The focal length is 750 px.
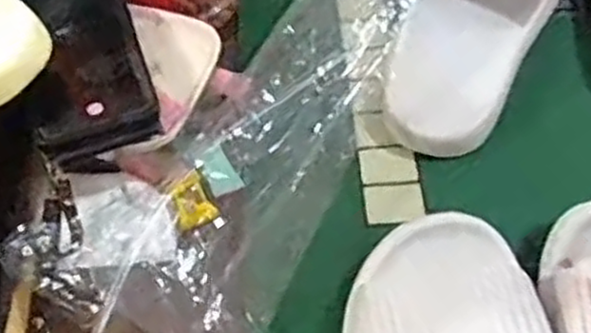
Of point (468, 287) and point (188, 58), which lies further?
point (188, 58)

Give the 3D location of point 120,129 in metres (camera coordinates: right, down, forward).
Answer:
(-0.109, -0.023, 0.463)

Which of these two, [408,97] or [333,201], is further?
[408,97]

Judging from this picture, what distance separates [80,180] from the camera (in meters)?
0.526

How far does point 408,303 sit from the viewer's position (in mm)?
429

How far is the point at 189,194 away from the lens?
20.18 inches

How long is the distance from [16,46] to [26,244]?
121 millimetres

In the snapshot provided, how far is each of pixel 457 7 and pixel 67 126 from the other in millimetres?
306

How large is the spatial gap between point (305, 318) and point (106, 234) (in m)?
0.145

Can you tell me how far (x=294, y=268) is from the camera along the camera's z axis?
46.3 centimetres

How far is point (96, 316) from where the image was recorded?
465 mm

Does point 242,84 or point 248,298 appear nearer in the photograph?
point 248,298

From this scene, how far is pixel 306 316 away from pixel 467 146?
0.161m

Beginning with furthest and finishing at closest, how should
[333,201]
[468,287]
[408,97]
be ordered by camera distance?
[408,97]
[333,201]
[468,287]

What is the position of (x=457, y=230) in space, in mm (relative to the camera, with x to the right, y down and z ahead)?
(101, 40, 474)

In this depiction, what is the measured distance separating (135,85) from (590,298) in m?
0.295

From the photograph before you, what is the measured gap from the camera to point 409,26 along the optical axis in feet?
1.840

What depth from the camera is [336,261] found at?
47.3cm

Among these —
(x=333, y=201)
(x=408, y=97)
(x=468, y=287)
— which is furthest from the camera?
(x=408, y=97)

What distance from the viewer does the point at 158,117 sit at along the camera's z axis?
471 mm

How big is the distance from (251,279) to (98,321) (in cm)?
9.6

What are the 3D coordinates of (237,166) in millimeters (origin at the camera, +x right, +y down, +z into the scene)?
(-41, 0, 527)

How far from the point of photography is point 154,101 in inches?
18.34
